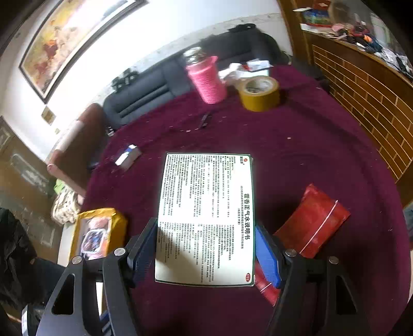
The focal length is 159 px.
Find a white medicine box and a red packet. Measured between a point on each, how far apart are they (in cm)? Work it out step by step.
White medicine box: at (206, 217), depth ≈ 11.1 cm
Red packet: at (315, 225), depth ≈ 16.6 cm
Gap across the image ≈ 14.9 cm
Depth gap = 16.6 - 11.1 = 5.5 cm
Straight-line distance = √(gap across the image² + depth gap²) = √(14.9² + 5.5²) = 15.9 cm
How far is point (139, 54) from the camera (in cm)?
113.1
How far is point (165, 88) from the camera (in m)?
1.24
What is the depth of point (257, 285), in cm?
16.5
